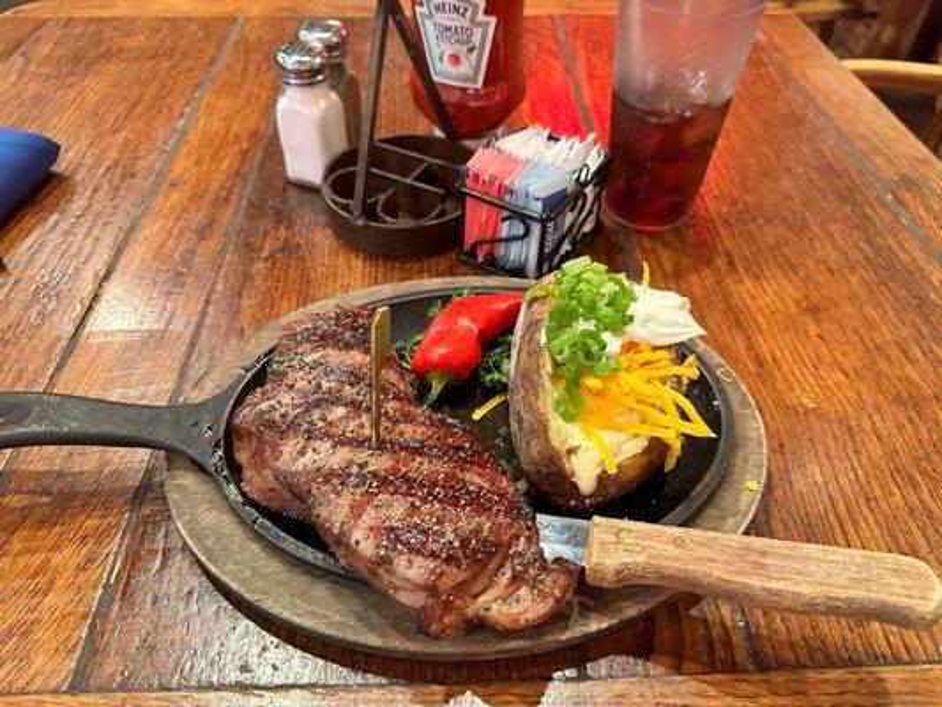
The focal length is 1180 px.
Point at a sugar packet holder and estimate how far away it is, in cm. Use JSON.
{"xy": [532, 221], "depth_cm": 68.8}
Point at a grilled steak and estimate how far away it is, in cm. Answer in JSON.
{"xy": [393, 486], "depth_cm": 52.1}
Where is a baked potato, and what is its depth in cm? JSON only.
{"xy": [561, 439], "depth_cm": 55.7}
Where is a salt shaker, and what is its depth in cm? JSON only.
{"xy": [308, 112], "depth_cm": 78.7}
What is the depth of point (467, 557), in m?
0.499
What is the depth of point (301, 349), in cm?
58.8
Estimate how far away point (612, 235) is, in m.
0.779
